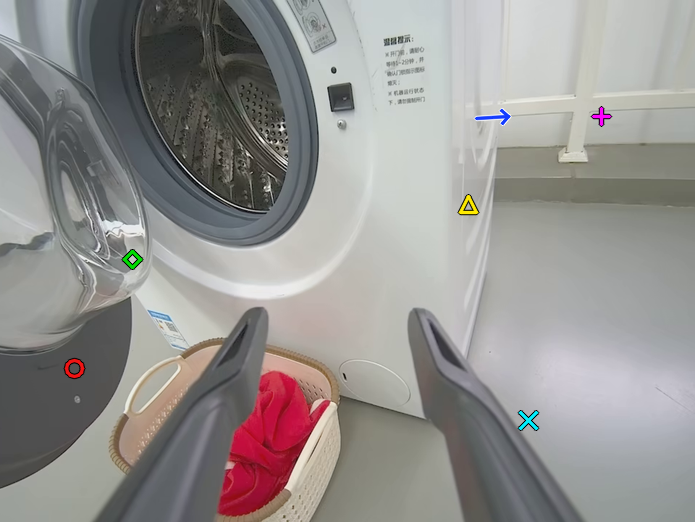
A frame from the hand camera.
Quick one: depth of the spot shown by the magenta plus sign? About 116 cm
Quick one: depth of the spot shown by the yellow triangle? About 41 cm
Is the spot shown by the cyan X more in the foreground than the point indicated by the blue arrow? Yep
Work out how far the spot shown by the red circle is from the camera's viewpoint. About 32 cm
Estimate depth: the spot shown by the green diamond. About 35 cm
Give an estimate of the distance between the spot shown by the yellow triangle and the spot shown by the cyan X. About 36 cm
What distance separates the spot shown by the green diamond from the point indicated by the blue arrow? About 116 cm
